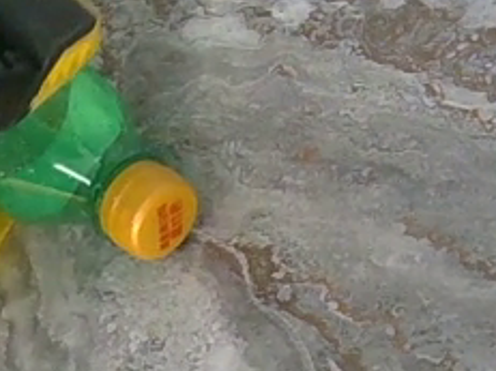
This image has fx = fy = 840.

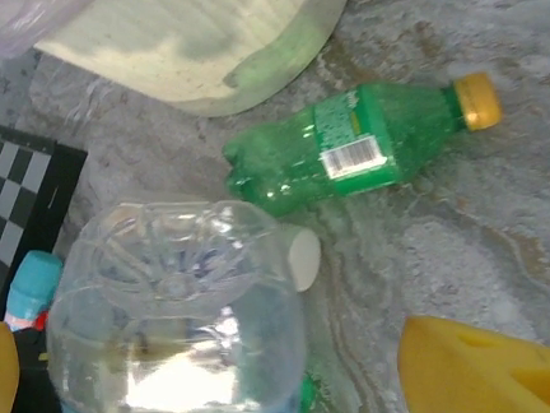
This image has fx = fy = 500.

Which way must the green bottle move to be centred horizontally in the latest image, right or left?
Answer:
left
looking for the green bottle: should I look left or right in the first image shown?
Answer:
left
